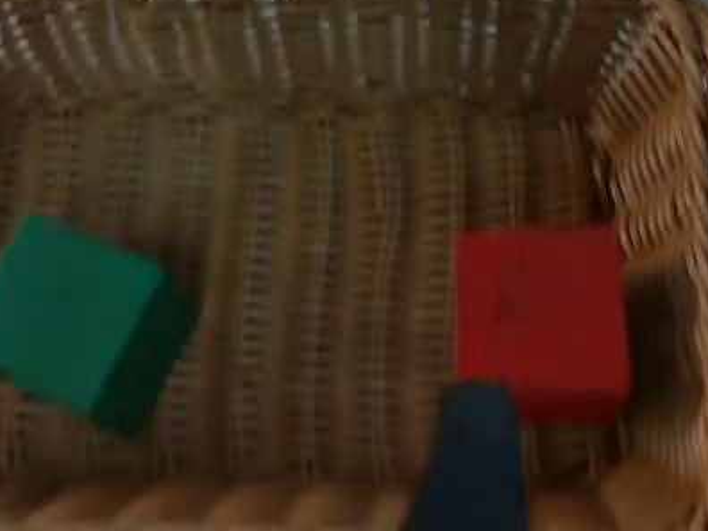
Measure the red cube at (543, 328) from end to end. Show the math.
Real size ≈ 6.1 cm
Endpoints: (543, 227), (543, 421)
Size in pixels = 421 − 227 = 194 px
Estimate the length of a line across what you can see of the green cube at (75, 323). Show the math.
Real size ≈ 4.9 cm
Endpoints: (41, 399), (110, 246)
Size in pixels = √((110 − 41)² + (399 − 246)²) = 168 px
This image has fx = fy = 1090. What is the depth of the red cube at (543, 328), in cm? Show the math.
Depth = focal length × real size / size in pixels = 1090 × 6.1 / 194 = 34.3 cm
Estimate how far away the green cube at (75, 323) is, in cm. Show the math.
Depth = focal length × real size / size in pixels = 1090 × 4.9 / 168 = 31.8 cm
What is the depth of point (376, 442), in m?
0.356
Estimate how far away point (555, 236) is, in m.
0.324
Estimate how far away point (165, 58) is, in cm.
38.9
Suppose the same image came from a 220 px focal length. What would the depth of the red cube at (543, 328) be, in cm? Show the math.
Depth = focal length × real size / size in pixels = 220 × 6.1 / 194 = 6.9 cm
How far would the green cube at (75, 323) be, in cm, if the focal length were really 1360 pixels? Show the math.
Depth = focal length × real size / size in pixels = 1360 × 4.9 / 168 = 39.7 cm
